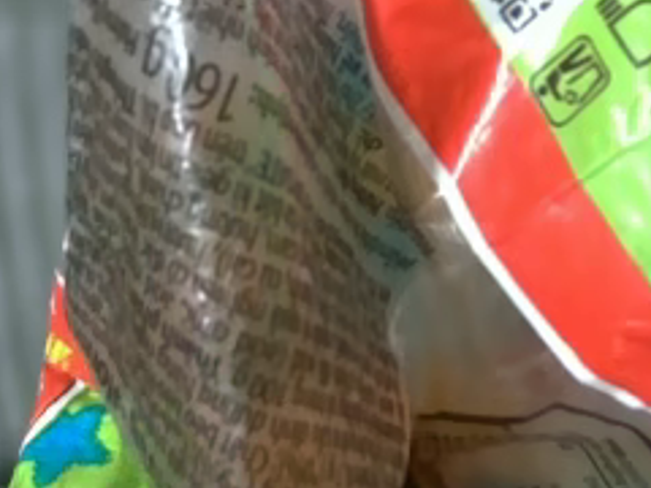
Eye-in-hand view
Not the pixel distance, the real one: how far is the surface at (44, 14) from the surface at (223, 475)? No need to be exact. Somewhere around 0.18 metres.
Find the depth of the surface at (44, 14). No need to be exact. Looks like 0.22 metres.
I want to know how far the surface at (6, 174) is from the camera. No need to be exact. Its depth is about 0.23 metres.
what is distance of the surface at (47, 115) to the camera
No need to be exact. I'd estimate 0.23 metres.
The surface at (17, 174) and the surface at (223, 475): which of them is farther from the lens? My answer is the surface at (17, 174).
